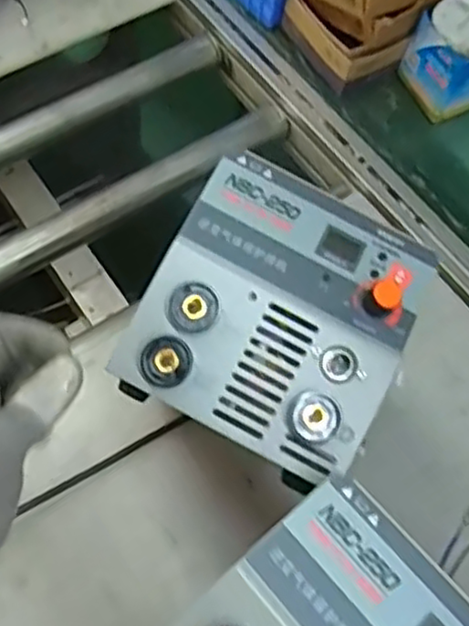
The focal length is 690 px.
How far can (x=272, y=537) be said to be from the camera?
374 mm

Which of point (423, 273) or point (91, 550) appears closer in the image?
point (423, 273)

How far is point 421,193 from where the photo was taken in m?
0.851

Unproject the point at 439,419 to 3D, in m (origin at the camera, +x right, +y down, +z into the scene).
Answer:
(0.205, 0.106, 0.725)

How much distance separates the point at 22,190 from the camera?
3.464ft

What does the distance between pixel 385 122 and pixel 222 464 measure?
47.8 cm

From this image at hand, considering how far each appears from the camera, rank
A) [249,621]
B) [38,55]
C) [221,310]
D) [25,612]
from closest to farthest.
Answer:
[249,621] < [221,310] < [25,612] < [38,55]

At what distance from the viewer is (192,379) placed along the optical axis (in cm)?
41.6

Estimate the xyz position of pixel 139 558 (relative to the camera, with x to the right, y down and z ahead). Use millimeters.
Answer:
(-89, 225, 638)

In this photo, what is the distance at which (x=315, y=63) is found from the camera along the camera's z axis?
0.913 metres

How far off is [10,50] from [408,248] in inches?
25.79

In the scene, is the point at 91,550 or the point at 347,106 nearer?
the point at 91,550

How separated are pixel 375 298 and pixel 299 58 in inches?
23.15

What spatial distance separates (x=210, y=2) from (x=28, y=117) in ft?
1.030

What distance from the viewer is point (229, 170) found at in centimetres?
44.6

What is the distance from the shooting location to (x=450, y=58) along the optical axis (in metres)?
0.819

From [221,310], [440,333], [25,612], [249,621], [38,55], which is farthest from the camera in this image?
[38,55]

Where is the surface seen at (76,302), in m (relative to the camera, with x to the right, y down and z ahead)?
(-0.230, -0.015, 0.989)

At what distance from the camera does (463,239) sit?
2.713 ft

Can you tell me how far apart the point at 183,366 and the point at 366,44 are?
0.585 metres

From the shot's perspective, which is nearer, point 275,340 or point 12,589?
point 275,340

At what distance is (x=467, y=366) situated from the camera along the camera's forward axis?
781mm

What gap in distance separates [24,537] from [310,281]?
37.6 cm
